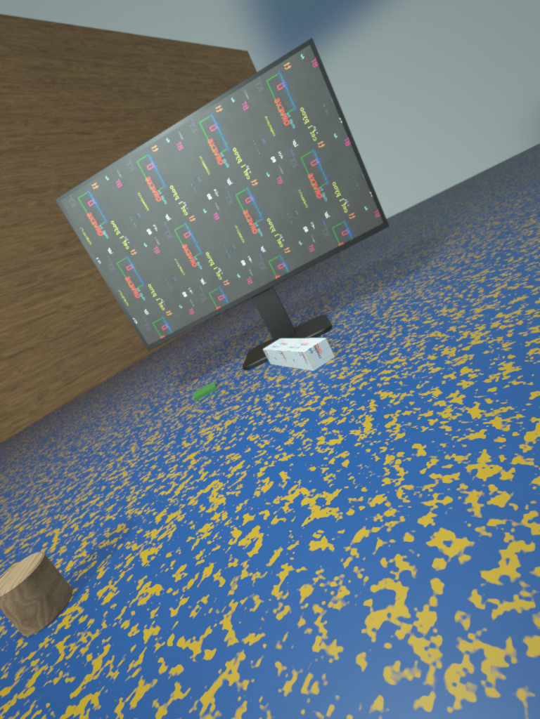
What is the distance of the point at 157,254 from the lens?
0.836m

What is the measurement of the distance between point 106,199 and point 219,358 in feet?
1.710

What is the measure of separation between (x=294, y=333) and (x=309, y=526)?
0.634 m

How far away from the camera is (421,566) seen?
204mm

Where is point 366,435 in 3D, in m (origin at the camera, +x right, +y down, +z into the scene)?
(0.091, 0.072, 0.350)

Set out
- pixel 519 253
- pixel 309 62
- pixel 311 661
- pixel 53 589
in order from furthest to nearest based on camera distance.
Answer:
pixel 309 62, pixel 519 253, pixel 53 589, pixel 311 661

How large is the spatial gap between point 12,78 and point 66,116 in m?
0.350

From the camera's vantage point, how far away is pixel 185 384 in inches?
40.15

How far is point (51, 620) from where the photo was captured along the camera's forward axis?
32.1cm

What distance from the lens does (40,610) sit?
317 mm

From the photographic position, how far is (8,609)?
31.0cm

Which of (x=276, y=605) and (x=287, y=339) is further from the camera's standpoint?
(x=287, y=339)

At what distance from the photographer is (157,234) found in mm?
824

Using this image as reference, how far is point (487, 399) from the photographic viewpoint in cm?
31.1

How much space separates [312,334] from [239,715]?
658mm

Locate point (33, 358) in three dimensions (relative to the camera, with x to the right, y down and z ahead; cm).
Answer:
(-146.6, -0.7, 230.8)

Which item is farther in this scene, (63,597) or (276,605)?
(63,597)
